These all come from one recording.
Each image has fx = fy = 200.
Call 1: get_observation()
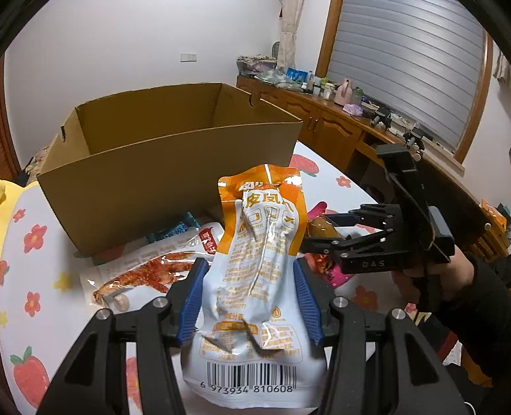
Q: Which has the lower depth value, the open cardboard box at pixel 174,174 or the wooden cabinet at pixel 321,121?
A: the open cardboard box
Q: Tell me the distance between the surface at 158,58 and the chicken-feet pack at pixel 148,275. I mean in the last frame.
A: 204.5 centimeters
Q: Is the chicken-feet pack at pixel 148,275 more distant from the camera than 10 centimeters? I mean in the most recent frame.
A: yes
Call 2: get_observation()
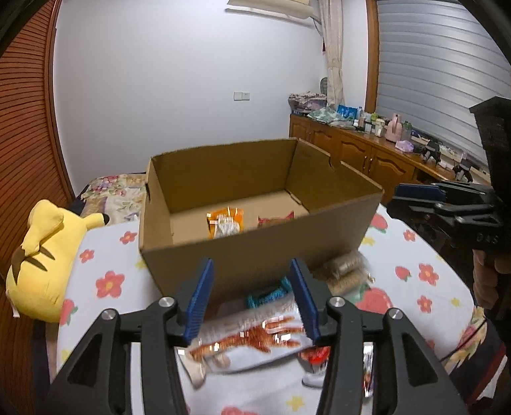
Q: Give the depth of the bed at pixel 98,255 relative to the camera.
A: 27.8 centimeters
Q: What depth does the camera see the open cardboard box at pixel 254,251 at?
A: 19.6 centimeters
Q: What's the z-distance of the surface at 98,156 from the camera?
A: 155.9 centimeters
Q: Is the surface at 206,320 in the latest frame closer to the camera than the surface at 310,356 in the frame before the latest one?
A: no
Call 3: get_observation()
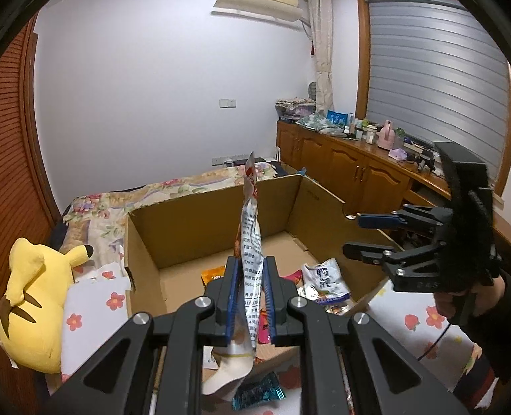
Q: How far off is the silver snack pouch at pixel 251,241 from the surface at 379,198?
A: 143.5 centimeters
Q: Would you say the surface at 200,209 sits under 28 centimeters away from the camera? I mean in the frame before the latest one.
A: no
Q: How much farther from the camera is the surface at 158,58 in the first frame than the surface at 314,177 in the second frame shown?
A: 97.8 centimeters
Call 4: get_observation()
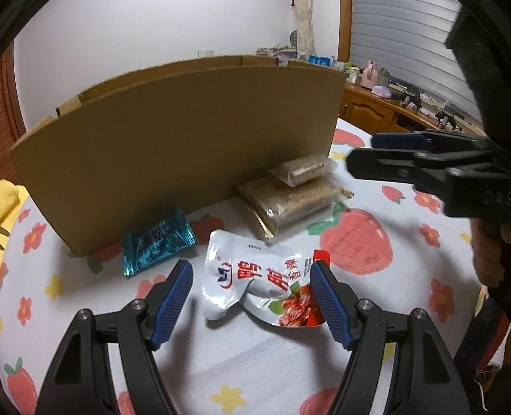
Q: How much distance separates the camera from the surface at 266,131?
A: 16.8 centimeters
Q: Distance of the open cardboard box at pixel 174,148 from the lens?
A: 13.5 centimeters
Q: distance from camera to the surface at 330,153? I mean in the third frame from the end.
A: 172.9 centimeters
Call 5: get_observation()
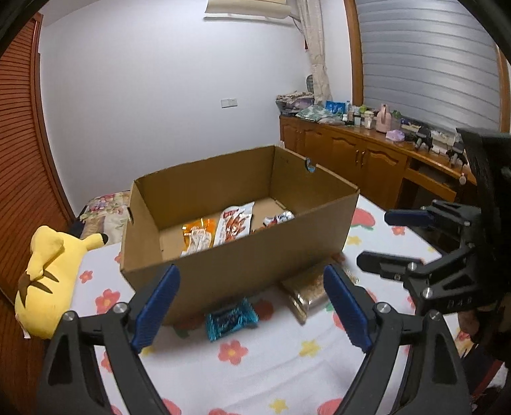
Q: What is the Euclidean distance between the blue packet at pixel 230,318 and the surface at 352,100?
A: 207.6 centimeters
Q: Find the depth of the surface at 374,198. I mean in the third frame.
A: 129.7 centimeters
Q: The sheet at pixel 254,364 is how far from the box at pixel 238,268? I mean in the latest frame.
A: 12.0 centimeters
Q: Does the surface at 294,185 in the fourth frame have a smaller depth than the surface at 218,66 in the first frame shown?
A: yes
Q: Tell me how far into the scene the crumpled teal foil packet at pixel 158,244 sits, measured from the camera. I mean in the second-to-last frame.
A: 14.6 centimeters
